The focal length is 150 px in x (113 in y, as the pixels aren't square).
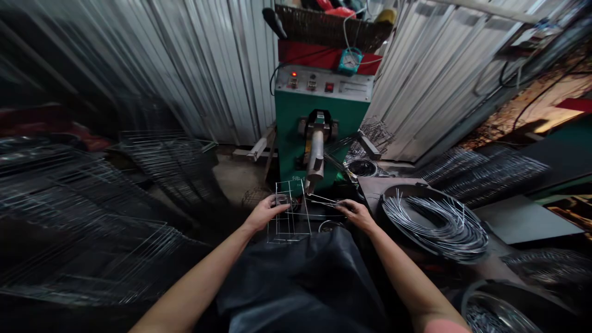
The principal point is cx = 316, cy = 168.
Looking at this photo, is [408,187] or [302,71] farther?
[408,187]

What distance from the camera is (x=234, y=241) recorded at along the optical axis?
0.999 feet

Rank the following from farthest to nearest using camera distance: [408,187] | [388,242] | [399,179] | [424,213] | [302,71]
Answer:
[399,179] → [408,187] → [424,213] → [302,71] → [388,242]

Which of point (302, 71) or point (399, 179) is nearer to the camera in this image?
point (302, 71)

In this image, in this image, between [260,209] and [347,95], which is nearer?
[260,209]

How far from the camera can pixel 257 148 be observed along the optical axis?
0.499m

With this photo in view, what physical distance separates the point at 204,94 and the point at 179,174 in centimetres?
83.7

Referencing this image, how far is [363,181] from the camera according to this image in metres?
0.860

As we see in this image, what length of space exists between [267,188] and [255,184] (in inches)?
4.12

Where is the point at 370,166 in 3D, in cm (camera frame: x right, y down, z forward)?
(44.3, -2.7, 121.2)

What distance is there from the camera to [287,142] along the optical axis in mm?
691

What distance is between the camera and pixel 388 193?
75.0 centimetres

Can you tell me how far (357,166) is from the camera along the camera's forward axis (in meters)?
1.226

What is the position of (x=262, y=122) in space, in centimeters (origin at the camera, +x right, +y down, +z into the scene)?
(-45.4, -52.1, 123.3)

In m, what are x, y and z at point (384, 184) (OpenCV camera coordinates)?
(0.411, 0.119, 0.882)

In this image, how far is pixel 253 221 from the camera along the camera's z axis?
0.335m

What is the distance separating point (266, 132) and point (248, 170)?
37.55 inches

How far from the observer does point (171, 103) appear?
1.115 metres

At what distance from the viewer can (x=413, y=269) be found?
312mm

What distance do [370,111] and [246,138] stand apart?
113.7 cm

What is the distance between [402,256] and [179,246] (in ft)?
2.521

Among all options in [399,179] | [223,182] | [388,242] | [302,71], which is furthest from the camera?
[223,182]

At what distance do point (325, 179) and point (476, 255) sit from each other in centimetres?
71.7
